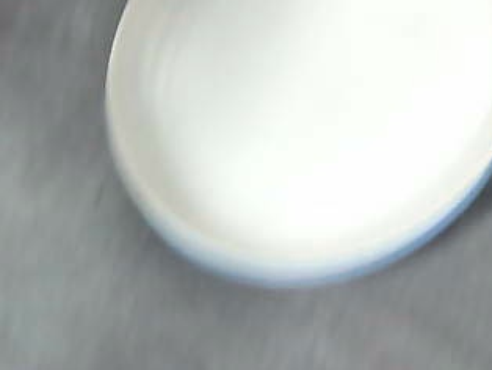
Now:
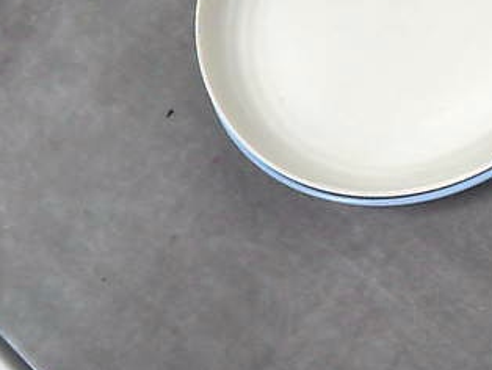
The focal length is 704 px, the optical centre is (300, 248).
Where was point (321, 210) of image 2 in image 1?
[263, 284]
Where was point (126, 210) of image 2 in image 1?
[63, 304]
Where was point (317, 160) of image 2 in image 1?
[251, 234]
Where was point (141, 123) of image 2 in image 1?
[72, 210]
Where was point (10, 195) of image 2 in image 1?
out of view
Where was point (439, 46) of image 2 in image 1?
[362, 103]
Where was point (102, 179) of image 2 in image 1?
[37, 273]
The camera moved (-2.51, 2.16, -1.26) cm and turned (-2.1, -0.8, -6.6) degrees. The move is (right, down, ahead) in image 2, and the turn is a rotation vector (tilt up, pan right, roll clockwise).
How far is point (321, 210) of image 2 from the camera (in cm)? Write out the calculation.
Match in image 1: (263, 284)
Lens distortion: small
With the camera's turn undone = (263, 284) rotated by (2.1, 0.8, 6.6) degrees = (270, 254)
Shift in x = 270 - 321 = -51 px
Pixels from centre = 270 - 300 = -30 px
Depth = (focal length × move right - pixels from centre × move ahead) / shift = (704 × (-2.51) - (-30) × (-1.26)) / (-51) = (-1767.04 - 37.8) / (-51) = -1804.84 / (-51) = 35.4 cm
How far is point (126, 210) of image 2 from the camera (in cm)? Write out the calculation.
Match in image 1: (63, 304)
Lens distortion: small
With the camera's turn undone = (63, 304) rotated by (2.1, 0.8, 6.6) degrees = (71, 251)
Shift in x = 71 - 126 = -55 px
Pixels from centre = 71 - 300 = -229 px
Depth = (focal length × move right - pixels from centre × move ahead) / shift = (704 × (-2.51) - (-229) × (-1.26)) / (-55) = (-1767.04 - 288.54) / (-55) = -2055.58 / (-55) = 37.4 cm
